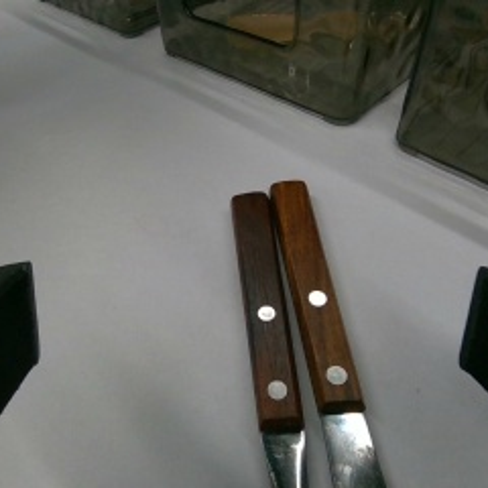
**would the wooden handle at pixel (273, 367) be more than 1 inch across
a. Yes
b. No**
b

